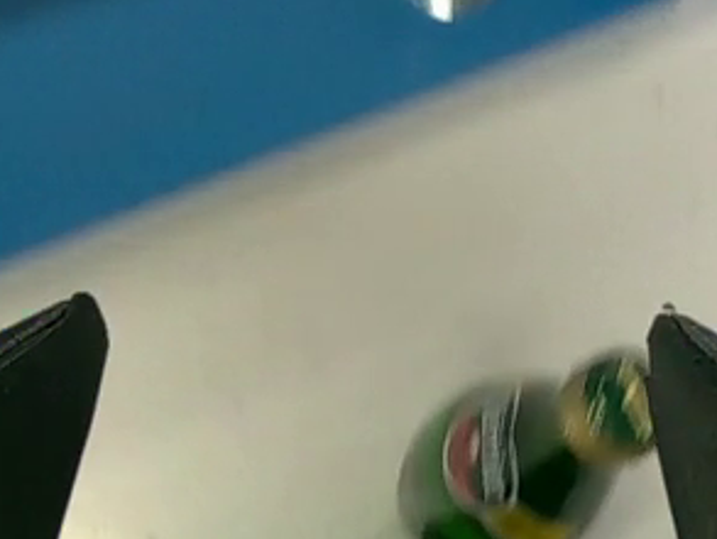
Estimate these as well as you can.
### The spot at [55, 341] and the spot at [211, 307]: which one is nearer to the camera?
spot at [55, 341]

### Less than 1000 mm between the lens and the spot at [615, 523]? Return a boolean.
true

### Estimate how far from the lens the spot at [644, 187] is. Report lengths in millimeters.
476

